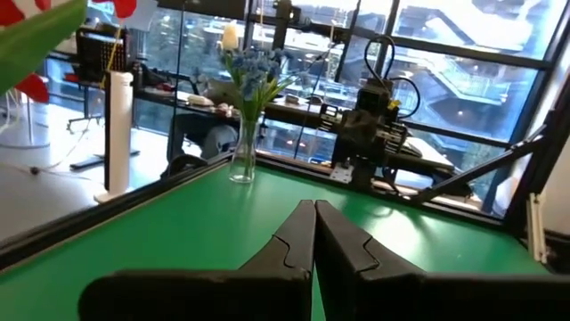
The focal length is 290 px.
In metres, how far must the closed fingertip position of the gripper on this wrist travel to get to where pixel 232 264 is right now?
0.306

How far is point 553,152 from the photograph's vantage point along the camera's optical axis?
1.997 feet

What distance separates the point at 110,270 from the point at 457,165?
361.3 centimetres

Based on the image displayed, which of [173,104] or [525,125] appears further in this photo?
[525,125]

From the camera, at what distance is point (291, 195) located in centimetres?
64.0

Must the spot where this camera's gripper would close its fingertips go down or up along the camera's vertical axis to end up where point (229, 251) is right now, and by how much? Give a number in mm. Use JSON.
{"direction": "down", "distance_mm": 104}

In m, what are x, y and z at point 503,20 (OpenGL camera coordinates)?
(2.126, 1.401, -2.807)

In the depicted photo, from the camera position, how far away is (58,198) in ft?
6.651

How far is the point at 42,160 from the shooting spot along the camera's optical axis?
2.571 m

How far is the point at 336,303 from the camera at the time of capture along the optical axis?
2.88 inches

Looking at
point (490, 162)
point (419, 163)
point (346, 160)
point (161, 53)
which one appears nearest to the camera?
point (490, 162)

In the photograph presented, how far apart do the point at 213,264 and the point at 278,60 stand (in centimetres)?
40.9

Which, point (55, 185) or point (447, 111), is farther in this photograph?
point (447, 111)

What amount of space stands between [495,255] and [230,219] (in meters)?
0.513

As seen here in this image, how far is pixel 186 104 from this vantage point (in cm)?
214.5

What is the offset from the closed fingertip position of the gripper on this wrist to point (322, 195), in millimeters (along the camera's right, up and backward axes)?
(72, -56, -567)

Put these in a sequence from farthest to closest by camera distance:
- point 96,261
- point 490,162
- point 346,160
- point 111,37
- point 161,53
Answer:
point 161,53 > point 111,37 > point 346,160 > point 490,162 > point 96,261

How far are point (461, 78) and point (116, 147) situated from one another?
336.0cm

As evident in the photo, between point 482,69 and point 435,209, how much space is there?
119.59 inches

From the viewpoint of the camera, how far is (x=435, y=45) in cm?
303.0

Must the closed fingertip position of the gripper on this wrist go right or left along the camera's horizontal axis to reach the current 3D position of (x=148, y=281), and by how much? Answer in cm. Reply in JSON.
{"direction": "left", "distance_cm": 2.7}

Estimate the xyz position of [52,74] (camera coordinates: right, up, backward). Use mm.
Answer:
(-2991, 1130, -3623)

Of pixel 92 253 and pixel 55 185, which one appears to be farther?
pixel 55 185

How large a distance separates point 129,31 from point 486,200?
12.129 ft

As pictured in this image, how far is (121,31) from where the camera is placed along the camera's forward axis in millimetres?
2030

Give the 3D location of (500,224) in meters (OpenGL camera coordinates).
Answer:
(0.509, -0.145, -0.681)

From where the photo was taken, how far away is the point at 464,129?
10.364 feet
